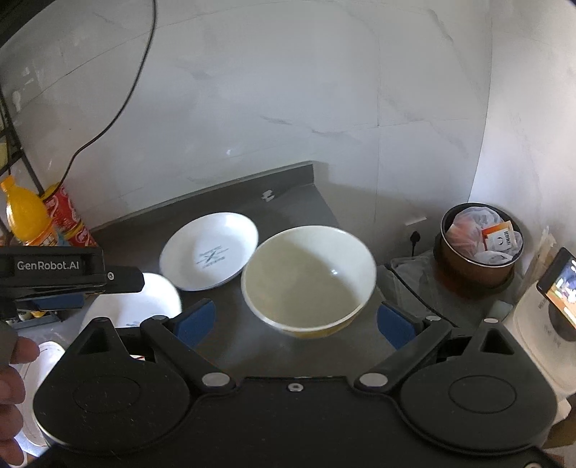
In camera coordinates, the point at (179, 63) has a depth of 36.4 cm.
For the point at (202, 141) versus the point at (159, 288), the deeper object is the point at (202, 141).
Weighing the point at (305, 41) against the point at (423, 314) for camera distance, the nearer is the point at (305, 41).
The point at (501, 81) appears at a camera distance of 47.1 cm.
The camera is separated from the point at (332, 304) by 35.0 cm.
